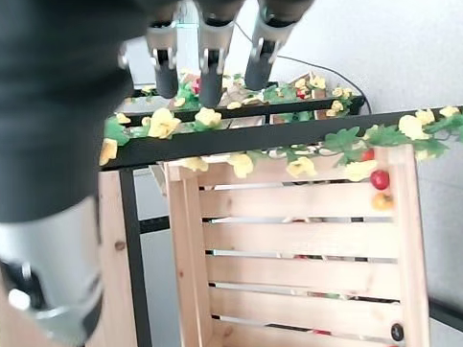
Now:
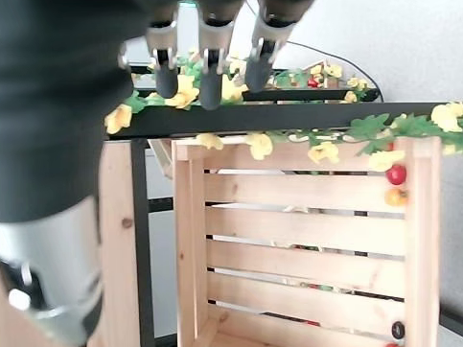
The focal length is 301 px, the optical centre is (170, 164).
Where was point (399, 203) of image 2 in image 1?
[385, 207]
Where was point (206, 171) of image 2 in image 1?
[201, 188]
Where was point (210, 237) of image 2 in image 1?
[209, 252]
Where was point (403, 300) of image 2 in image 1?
[399, 302]
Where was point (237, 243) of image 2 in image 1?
[236, 257]
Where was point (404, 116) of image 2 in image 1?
[375, 127]
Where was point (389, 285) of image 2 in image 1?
[385, 288]
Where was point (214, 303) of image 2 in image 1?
[218, 318]
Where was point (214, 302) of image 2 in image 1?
[217, 317]
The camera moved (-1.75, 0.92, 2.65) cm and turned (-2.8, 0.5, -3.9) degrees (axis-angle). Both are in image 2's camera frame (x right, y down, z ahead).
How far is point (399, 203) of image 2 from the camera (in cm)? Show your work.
In image 1: (385, 207)
Lens distortion: small
Corrected for the turn = (385, 207) rotated by (2.8, -0.5, 3.9) degrees = (377, 206)
Shift in x = 377 - 399 = -22 px
Pixels from centre = 377 - 170 = 207 px
Depth = (focal length · move right - pixels from centre · move ahead) / shift = (301 · (-1.75) - 207 · 2.65) / (-22) = (-526.75 - 548.55) / (-22) = -1075.3 / (-22) = 48.9 cm
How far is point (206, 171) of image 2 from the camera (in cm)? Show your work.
In image 1: (201, 188)
Lens distortion: small
Corrected for the turn = (201, 188) rotated by (2.8, -0.5, 3.9) degrees = (197, 175)
Shift in x = 197 - 206 = -9 px, too small to triangulate
Depth by eye ≈ 68.3 cm
